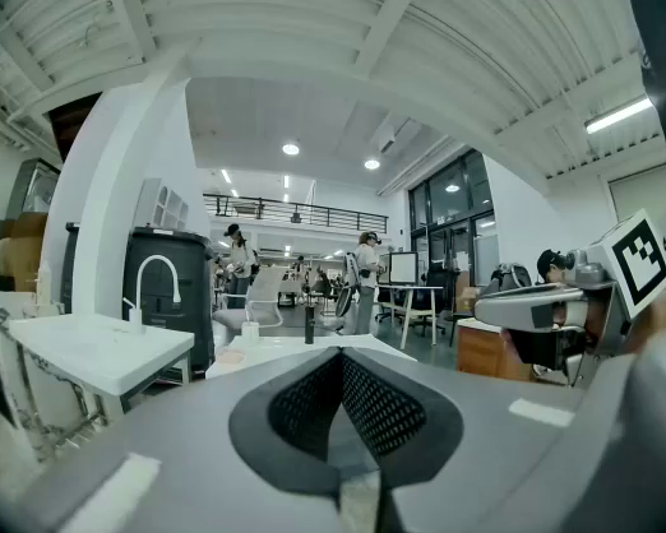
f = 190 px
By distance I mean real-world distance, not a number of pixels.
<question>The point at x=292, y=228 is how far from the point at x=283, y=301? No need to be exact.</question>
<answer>2.4m</answer>
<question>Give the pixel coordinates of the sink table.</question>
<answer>x=310, y=344</answer>
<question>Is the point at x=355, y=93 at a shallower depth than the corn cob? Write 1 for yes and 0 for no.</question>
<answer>I can't answer that: there isn't a corn cob in the photo.</answer>
